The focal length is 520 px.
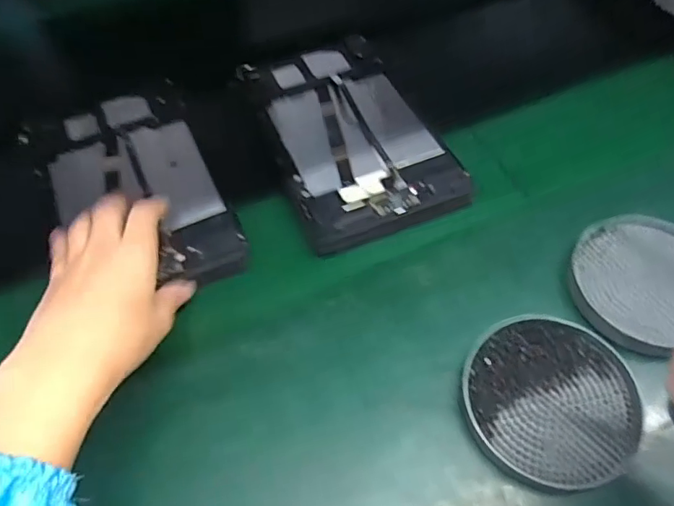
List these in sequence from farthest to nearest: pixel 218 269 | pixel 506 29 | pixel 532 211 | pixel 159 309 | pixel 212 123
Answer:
pixel 506 29 → pixel 212 123 → pixel 532 211 → pixel 218 269 → pixel 159 309

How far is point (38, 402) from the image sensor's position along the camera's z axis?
263 mm

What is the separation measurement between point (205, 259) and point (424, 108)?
66.7 centimetres

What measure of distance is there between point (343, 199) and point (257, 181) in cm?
8.1

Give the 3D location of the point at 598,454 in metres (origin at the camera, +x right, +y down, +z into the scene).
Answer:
(0.170, 0.131, 0.336)

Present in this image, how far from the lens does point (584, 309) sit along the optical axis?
15.38 inches

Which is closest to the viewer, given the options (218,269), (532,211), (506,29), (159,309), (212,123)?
(159,309)

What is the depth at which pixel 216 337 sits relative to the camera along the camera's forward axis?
388mm

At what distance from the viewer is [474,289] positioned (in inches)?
16.54

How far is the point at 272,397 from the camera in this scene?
0.388m

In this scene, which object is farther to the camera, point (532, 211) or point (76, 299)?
point (532, 211)

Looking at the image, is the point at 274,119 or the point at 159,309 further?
the point at 274,119

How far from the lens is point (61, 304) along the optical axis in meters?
0.306

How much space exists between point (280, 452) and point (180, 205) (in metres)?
0.223

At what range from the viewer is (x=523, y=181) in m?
0.488

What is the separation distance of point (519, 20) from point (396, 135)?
453mm

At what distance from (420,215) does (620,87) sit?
299 mm

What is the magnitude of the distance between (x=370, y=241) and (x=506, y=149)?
0.613 feet

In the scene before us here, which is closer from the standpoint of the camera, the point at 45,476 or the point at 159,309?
the point at 45,476

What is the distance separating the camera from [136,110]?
1.693ft

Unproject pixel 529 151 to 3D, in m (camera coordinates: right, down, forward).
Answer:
(0.194, -0.103, 0.523)

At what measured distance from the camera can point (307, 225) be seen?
1.446 feet

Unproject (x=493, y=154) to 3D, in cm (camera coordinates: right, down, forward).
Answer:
(15.4, -9.7, 51.0)
